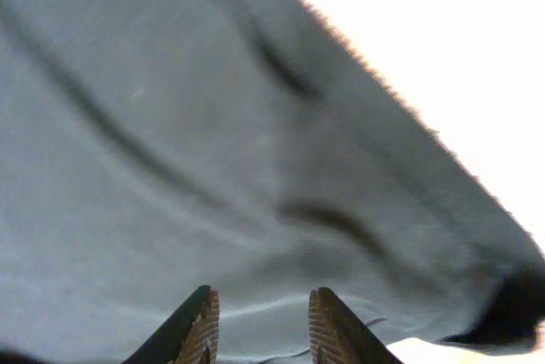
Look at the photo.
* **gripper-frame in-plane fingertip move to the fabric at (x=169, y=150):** Left: 0.037 metres / up: 0.021 metres.
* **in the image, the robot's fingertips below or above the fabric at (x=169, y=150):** Below.
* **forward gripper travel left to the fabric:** 0.061 metres.
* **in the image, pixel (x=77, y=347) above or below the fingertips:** Below.
